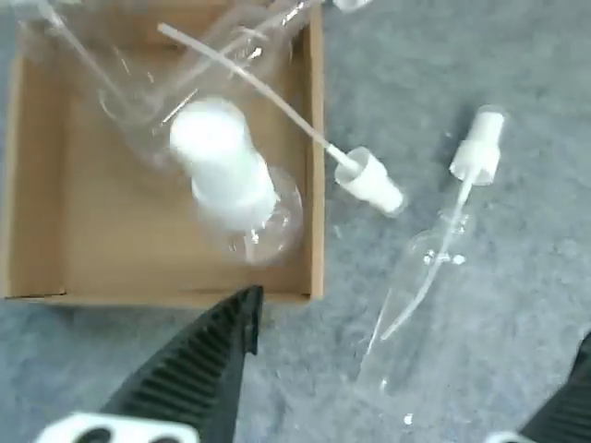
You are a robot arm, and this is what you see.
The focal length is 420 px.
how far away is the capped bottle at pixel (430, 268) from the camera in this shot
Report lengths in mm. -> 238
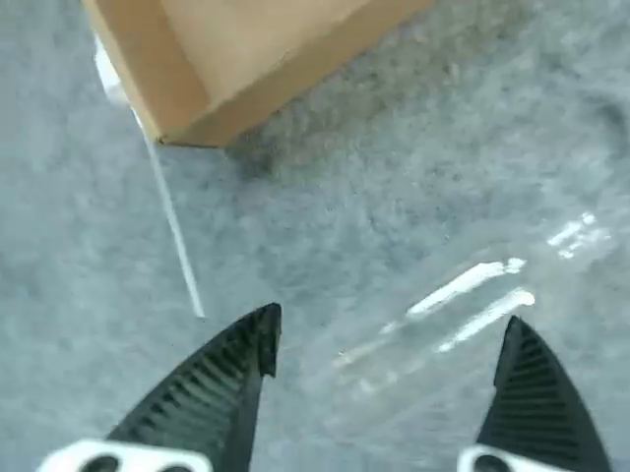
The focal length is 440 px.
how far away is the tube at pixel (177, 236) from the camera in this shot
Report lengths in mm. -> 217
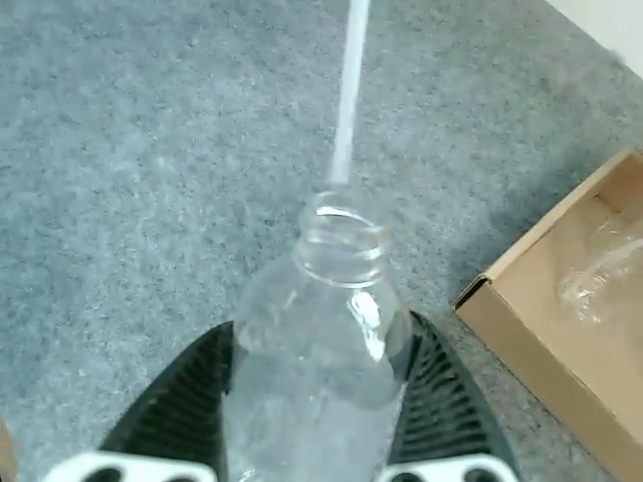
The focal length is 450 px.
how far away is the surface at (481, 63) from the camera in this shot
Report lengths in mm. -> 358
